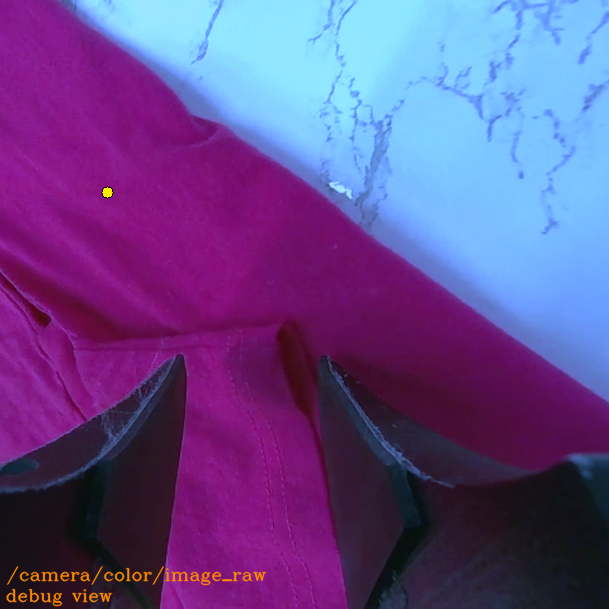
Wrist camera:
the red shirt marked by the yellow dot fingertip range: 0.10 m
